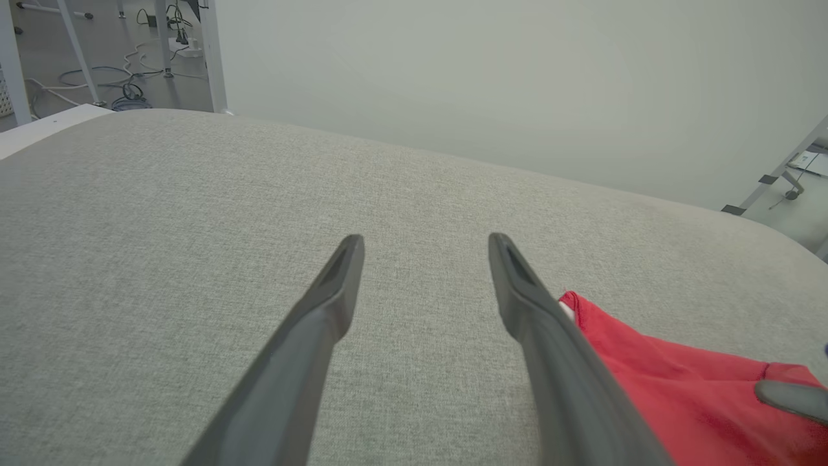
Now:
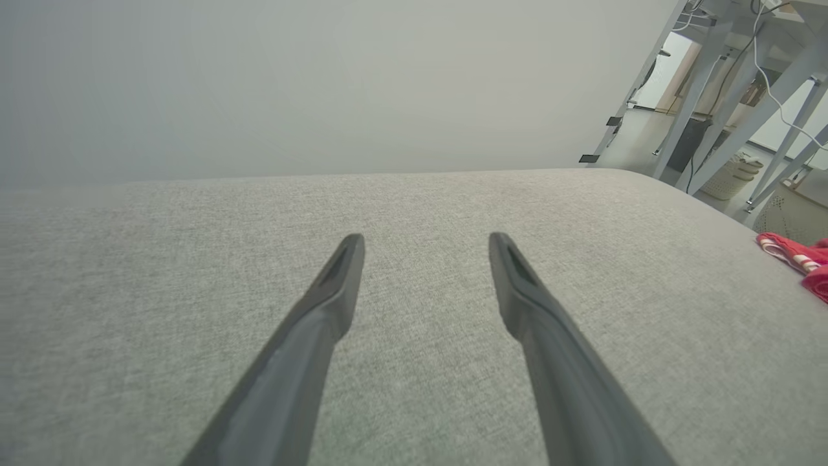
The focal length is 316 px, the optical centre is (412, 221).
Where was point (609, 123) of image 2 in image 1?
[763, 180]
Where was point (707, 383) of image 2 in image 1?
[733, 321]
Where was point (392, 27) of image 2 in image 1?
[576, 75]
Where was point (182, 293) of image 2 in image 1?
[476, 198]
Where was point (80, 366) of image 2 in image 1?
[452, 209]
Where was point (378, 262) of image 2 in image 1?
[555, 213]
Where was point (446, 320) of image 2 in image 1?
[588, 243]
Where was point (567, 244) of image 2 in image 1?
[671, 241]
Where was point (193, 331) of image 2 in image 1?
[484, 211]
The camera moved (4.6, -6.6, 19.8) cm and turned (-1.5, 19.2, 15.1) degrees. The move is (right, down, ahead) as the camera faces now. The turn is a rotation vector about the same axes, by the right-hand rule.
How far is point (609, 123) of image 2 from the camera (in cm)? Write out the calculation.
In image 1: (763, 180)
Lens distortion: too large to triangulate
Estimated depth ~ 70.2 cm
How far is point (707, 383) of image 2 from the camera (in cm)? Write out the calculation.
In image 1: (733, 321)
Lens distortion: too large to triangulate
Estimated depth ~ 15.3 cm
